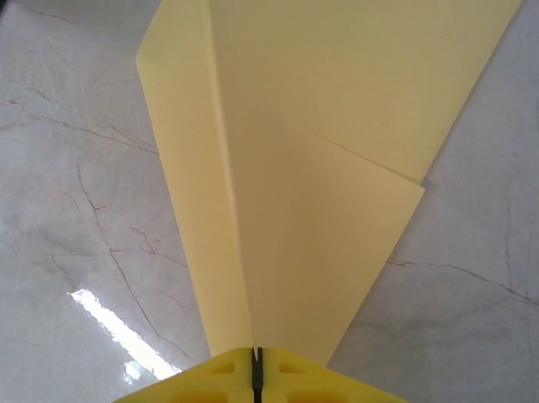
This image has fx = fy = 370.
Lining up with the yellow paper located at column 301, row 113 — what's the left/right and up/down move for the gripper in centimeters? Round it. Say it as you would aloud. One centimetre right, six centimetres up
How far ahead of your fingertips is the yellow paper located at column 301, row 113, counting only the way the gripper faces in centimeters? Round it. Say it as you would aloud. Four centimetres
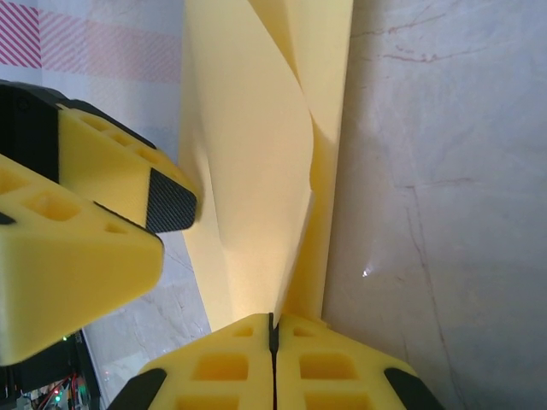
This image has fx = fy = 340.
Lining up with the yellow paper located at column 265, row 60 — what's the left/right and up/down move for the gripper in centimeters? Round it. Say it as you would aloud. Zero centimetres left, seven centimetres up
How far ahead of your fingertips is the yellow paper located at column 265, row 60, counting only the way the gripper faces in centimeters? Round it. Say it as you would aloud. Three centimetres
